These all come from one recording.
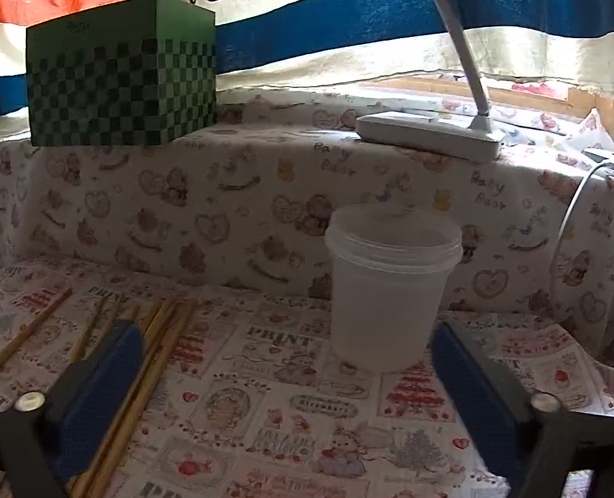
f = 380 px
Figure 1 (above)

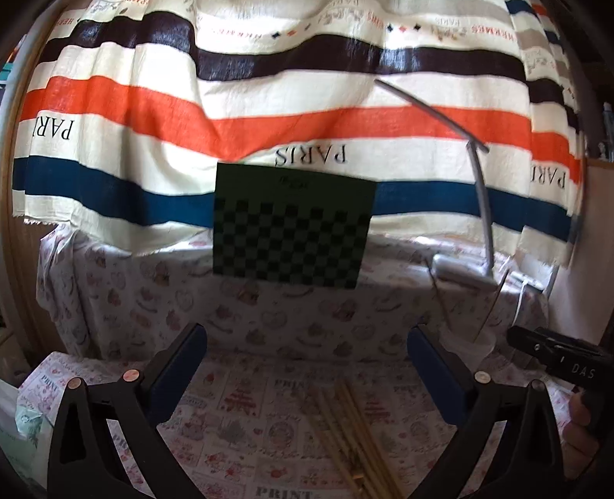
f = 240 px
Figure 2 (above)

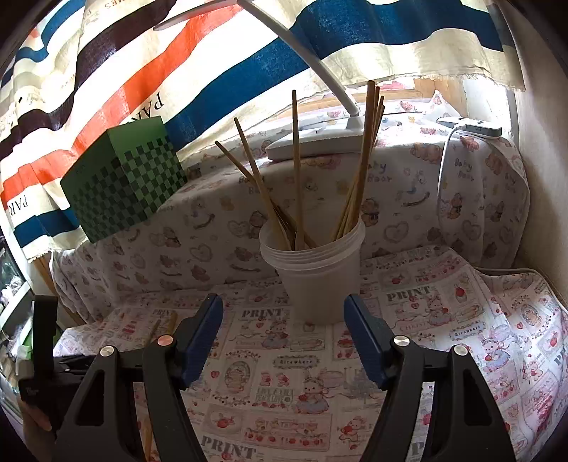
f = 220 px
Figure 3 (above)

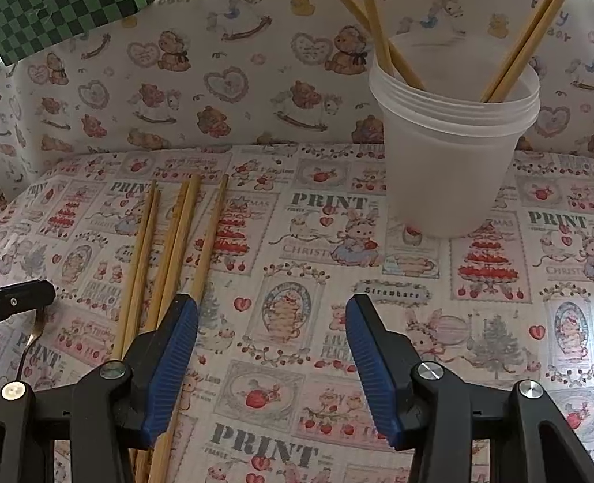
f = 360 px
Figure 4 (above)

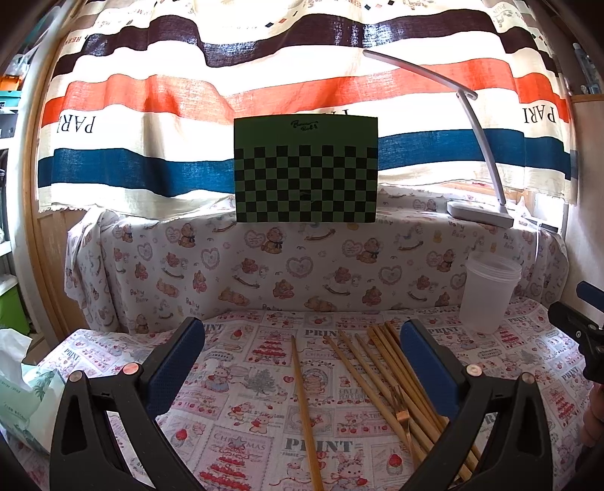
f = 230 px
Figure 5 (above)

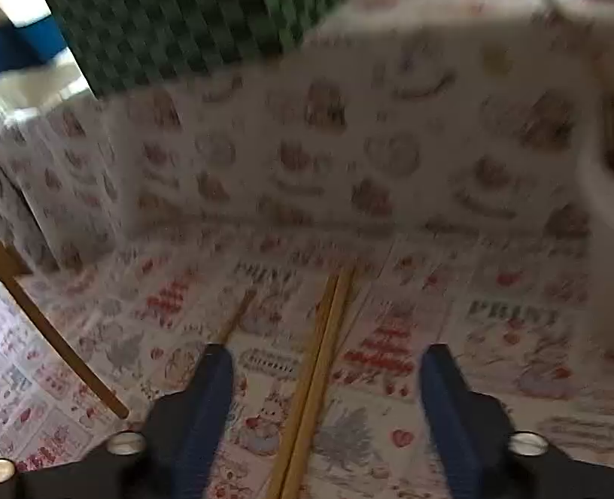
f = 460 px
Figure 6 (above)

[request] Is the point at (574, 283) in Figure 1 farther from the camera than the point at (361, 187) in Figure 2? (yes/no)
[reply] yes
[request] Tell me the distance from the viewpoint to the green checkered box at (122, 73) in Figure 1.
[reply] 271 mm
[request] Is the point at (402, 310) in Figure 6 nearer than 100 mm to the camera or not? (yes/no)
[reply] no
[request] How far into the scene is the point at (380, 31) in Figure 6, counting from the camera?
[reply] 223 mm
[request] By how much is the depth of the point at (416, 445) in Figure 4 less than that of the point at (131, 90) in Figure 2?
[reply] 133 mm
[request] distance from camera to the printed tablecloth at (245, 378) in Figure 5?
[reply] 213 mm
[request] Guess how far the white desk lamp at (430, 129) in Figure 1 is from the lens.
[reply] 288 mm
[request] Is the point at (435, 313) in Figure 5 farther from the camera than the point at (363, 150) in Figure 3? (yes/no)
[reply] yes
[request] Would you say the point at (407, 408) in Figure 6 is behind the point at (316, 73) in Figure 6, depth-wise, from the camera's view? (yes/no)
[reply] no
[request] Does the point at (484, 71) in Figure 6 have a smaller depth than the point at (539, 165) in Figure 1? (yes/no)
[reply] yes
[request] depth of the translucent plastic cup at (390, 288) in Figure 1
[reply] 234 mm
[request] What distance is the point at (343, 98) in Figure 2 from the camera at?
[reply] 324 mm
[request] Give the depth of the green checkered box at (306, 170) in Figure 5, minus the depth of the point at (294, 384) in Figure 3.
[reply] 93 mm
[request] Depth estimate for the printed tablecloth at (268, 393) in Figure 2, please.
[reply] 269 mm
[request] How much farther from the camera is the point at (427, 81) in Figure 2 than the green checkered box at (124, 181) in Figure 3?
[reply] 100 mm
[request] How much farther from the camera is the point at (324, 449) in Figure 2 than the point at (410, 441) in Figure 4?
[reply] 125 mm
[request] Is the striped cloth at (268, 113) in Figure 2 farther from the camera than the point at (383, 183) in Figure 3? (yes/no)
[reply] yes
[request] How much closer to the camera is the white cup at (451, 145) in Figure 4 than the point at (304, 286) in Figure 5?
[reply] 177 mm
